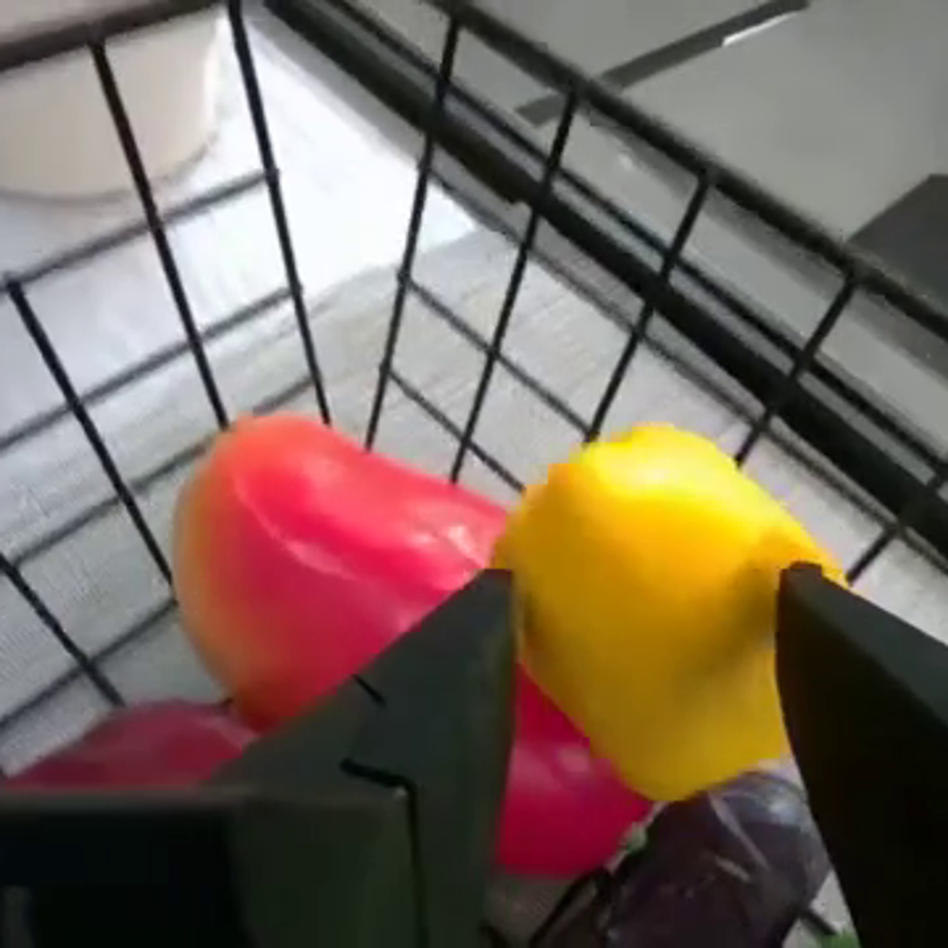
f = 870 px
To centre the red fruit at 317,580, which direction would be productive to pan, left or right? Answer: left
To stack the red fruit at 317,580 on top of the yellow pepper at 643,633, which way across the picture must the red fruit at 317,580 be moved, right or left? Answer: right
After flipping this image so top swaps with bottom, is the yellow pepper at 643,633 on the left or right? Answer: right
